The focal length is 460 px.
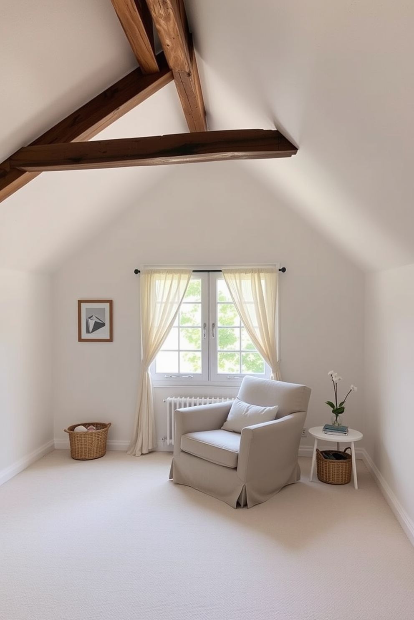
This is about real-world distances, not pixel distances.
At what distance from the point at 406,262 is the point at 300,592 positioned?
2.12m

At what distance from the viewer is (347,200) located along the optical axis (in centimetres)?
300

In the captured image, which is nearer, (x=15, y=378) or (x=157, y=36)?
(x=157, y=36)

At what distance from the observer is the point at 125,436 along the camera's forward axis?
195 inches

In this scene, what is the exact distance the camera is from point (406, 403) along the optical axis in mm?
3186

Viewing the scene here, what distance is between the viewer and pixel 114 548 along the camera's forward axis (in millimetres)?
2861

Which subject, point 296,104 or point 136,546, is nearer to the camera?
point 296,104

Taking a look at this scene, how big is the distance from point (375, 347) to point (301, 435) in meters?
1.05

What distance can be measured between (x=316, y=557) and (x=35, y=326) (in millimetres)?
3341

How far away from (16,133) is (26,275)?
1.92m

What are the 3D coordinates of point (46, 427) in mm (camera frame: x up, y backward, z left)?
(-1253, -4887, 1700)

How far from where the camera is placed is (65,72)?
2.62m

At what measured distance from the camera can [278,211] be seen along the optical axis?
475 cm

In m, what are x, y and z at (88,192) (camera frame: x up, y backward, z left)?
(1.01, -3.94, 1.02)

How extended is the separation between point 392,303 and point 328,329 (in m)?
1.16

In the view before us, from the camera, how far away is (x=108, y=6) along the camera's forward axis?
7.86 ft

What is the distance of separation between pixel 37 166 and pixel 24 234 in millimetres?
1080

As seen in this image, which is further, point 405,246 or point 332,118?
point 405,246

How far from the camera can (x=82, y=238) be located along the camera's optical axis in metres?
4.80

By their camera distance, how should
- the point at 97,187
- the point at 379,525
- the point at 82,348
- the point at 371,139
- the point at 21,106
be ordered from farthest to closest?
the point at 82,348
the point at 97,187
the point at 379,525
the point at 21,106
the point at 371,139

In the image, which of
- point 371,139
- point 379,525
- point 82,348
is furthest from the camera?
point 82,348

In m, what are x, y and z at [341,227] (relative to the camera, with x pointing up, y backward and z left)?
(0.67, -3.71, -1.09)

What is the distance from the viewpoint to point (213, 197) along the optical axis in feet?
15.8
